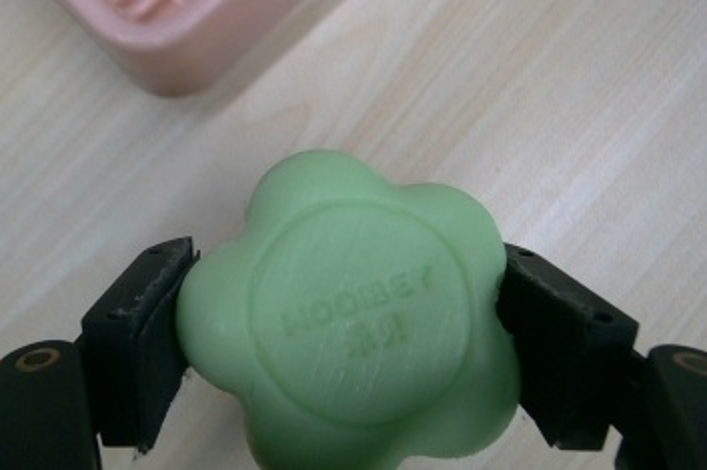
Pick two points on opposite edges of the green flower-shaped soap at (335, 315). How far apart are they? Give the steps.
Physical span ≈ 5.7 cm
Opposite edges: (179, 334), (495, 297)
Span in the image = √((495 − 179)² + (334 − 297)²) = 318 px
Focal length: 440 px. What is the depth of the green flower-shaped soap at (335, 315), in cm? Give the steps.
Distance from the camera = focal length × physical span / span in the image = 440 × 5.7 / 318 = 7.9 cm
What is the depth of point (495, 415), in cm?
7.7
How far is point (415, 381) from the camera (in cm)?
7.3
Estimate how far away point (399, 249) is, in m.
0.07
